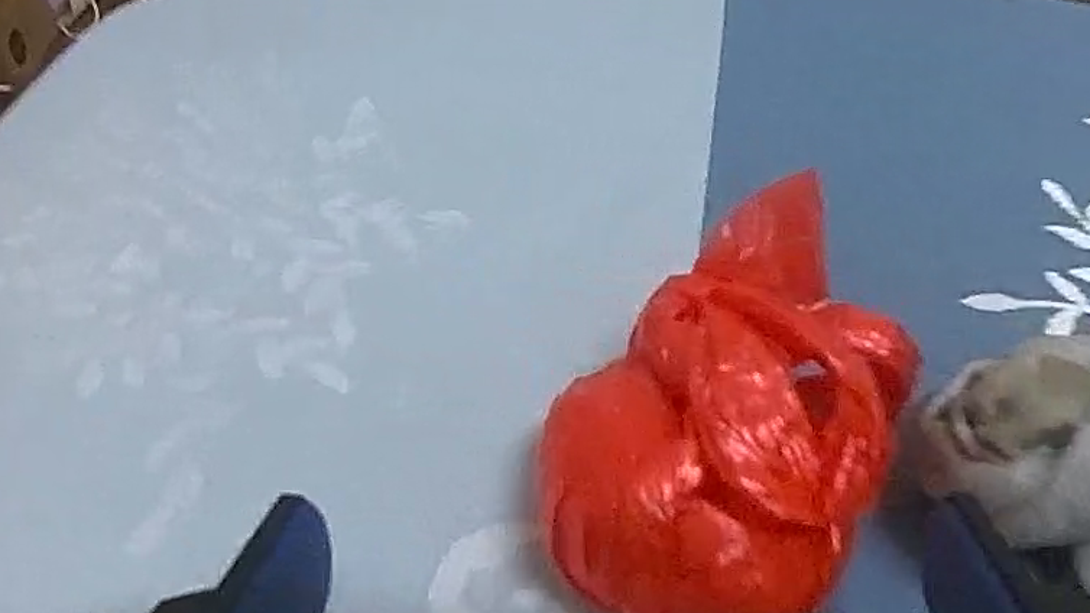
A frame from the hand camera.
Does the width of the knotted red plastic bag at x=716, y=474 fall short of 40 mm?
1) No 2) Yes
1
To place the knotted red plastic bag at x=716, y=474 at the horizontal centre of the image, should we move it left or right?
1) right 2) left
2
